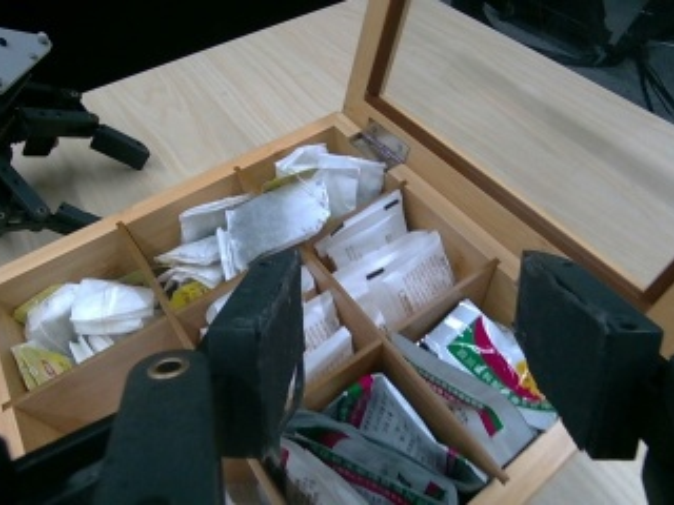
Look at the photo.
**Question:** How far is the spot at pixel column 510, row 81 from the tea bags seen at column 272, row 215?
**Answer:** Around 6.4 inches, point to point.

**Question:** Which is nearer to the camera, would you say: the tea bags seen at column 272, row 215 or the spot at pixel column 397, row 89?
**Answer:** The tea bags seen at column 272, row 215.

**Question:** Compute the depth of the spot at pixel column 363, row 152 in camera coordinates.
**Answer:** Somewhere near 11.0 inches.

